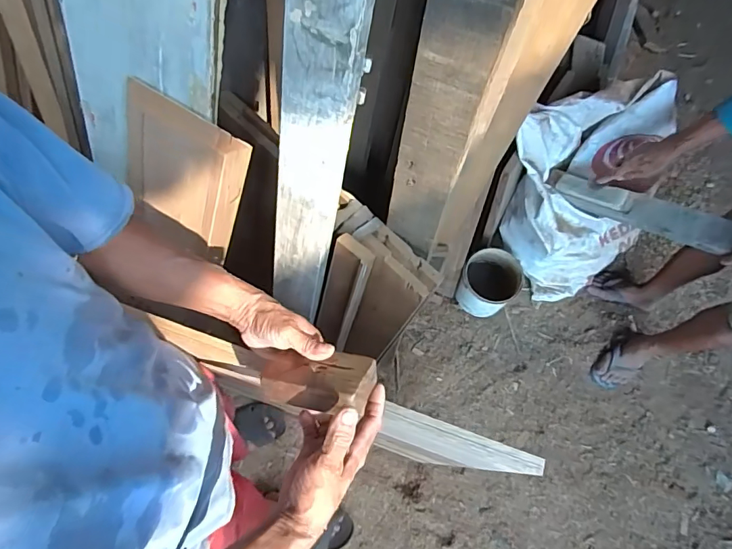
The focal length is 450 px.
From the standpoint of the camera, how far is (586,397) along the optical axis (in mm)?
1417

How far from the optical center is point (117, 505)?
29.8cm

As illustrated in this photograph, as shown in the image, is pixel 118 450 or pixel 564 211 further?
pixel 564 211

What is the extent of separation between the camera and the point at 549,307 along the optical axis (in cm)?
151.2

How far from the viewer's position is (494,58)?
515 mm

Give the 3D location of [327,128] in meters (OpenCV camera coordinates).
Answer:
(-0.056, -0.209, 0.641)

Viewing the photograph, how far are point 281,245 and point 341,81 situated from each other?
0.379m

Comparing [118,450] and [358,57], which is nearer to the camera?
[118,450]

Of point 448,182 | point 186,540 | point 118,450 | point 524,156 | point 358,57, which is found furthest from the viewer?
point 524,156

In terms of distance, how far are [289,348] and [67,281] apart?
27.4cm

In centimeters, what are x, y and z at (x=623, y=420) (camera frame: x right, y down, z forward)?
(80.6, 45.8, 140.2)

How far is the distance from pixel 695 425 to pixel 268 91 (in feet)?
5.205

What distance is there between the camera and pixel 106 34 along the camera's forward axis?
0.753 m

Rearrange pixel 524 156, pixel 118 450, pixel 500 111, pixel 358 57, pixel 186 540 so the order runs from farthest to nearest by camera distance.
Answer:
1. pixel 524 156
2. pixel 500 111
3. pixel 358 57
4. pixel 186 540
5. pixel 118 450

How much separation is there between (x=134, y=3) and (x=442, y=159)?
0.532m

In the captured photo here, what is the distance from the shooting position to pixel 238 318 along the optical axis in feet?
1.810

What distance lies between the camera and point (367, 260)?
84.2cm

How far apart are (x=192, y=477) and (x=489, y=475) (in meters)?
1.110

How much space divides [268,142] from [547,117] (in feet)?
2.422

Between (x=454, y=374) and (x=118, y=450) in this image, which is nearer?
(x=118, y=450)

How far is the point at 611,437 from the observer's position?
137.7 cm

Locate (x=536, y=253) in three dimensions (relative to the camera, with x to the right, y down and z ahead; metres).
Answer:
(0.499, -0.062, 1.309)

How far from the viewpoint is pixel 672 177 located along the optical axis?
1786mm
